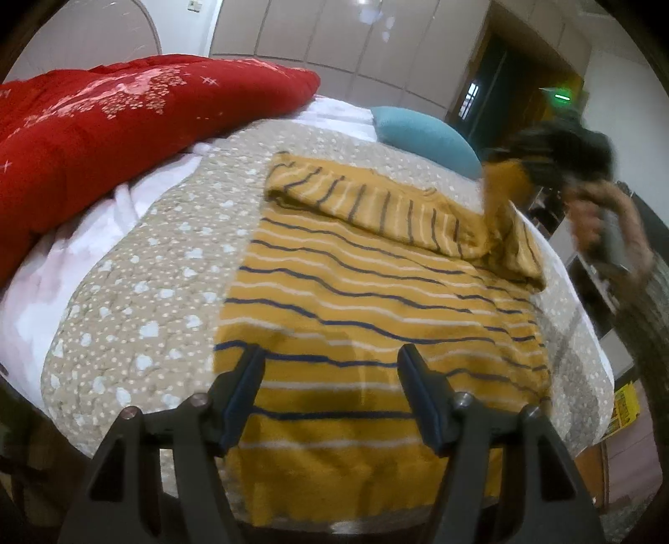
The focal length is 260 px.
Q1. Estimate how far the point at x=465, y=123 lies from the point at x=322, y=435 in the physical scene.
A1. Approx. 3.602 metres.

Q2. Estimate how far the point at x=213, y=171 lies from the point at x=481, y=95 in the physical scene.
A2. Approx. 3.526 metres.

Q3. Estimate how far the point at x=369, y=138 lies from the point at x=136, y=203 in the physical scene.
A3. Approx. 0.712 metres.

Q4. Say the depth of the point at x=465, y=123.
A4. Approx. 2.512 metres.

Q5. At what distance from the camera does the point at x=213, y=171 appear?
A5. Approx. 0.328 metres.

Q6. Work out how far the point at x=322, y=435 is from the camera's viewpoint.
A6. Approx. 0.136 metres.

